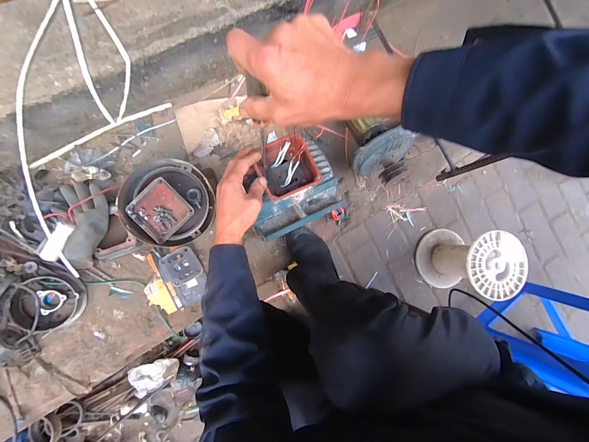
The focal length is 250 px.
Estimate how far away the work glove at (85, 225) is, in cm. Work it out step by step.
Edges: (82, 182), (86, 269)
Physical span ≈ 19.4 cm
Span in pixels = √((86 - 82)² + (269 - 182)²) = 87 px
Distance from the camera = focal length × physical span / span in pixels = 250 × 19.4 / 87 = 55.7 cm
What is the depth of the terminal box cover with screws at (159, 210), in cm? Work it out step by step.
Edges: (141, 192), (178, 230)
Physical span ≈ 12.0 cm
Span in pixels = √((178 - 141)² + (230 - 192)²) = 53 px
Distance from the camera = focal length × physical span / span in pixels = 250 × 12.0 / 53 = 56.6 cm
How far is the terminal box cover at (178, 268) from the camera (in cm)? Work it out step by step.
Edges: (161, 276), (197, 257)
Physical span ≈ 10.2 cm
Span in pixels = √((197 - 161)² + (276 - 257)²) = 41 px
Distance from the camera = focal length × physical span / span in pixels = 250 × 10.2 / 41 = 62.2 cm
